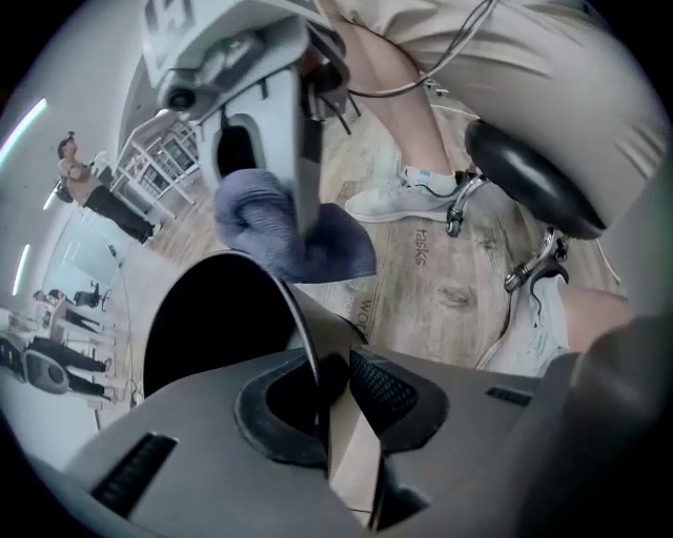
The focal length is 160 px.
Input: Which is further off, the cloth at (284, 236) or the spot at pixel (415, 289)?
[A] the spot at pixel (415, 289)
[B] the cloth at (284, 236)
Output: [A] the spot at pixel (415, 289)
Input: What's the distance to the spot at pixel (448, 174) from the camera position?
[A] 11 inches
[B] 8 inches
[C] 5 inches
Output: [A] 11 inches
Input: I need to know which is nearer the camera, the spot at pixel (339, 239) or the spot at pixel (323, 194).
[A] the spot at pixel (323, 194)
[B] the spot at pixel (339, 239)
Output: [B] the spot at pixel (339, 239)
Input: Please report the distance between the lens and the spot at pixel (349, 308).
[A] 18 inches
[B] 13 inches
Output: [B] 13 inches
